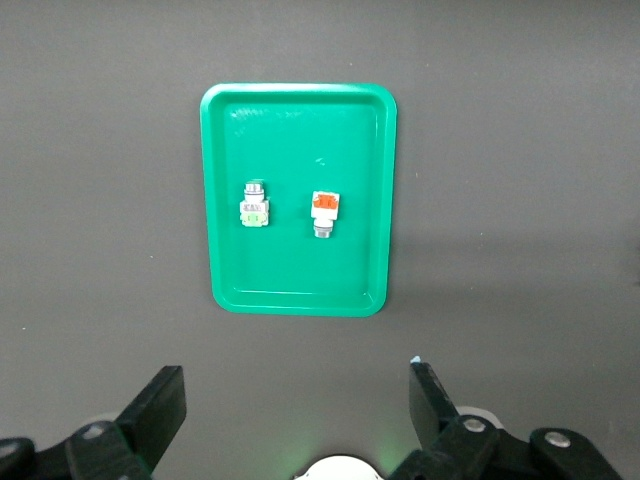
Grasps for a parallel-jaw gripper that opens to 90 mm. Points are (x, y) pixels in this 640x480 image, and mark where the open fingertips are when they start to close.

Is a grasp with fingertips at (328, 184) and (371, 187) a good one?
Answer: No

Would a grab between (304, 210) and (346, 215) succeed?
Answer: Yes

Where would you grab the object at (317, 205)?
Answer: [[305, 213], [344, 215]]

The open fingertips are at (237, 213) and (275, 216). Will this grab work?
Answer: Yes

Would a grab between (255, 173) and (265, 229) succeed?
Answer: Yes

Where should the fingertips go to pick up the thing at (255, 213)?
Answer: [[237, 201], [276, 204]]

